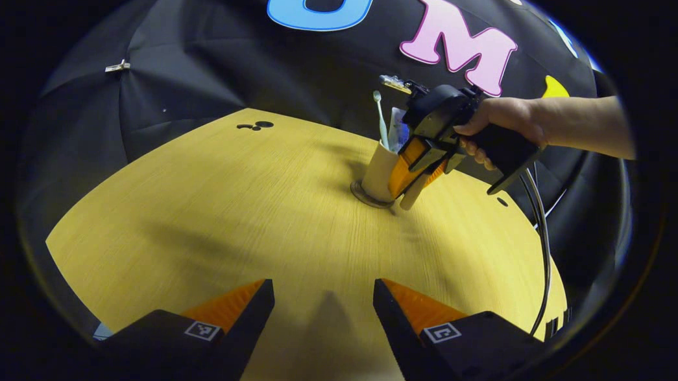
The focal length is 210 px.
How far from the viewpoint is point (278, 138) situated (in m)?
0.462

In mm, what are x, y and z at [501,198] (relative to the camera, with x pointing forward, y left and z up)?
(614, -623, -32)

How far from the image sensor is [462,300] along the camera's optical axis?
0.696 feet

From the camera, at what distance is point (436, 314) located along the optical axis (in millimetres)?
89

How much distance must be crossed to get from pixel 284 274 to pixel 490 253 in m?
0.382

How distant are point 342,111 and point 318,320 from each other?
60.0 centimetres

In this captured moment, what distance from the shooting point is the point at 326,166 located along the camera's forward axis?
0.412m

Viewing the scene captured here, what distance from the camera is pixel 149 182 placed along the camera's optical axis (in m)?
0.217

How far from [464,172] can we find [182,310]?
2.774 feet

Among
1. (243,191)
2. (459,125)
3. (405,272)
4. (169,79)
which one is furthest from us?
(169,79)

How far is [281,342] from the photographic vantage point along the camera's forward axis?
0.419 feet

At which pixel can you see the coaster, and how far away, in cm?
(361, 194), 35.7 cm

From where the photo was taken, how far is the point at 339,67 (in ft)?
1.565

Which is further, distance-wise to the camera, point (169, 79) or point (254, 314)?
point (169, 79)

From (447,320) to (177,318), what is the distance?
0.142 m

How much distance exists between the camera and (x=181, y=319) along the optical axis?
61 mm

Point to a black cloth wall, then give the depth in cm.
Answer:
[204, 77], 43.7 cm

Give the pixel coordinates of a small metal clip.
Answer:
[117, 67]

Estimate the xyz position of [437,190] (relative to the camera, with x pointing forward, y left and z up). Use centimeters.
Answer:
(47.8, -24.7, 0.1)

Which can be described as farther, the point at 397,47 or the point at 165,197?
the point at 397,47
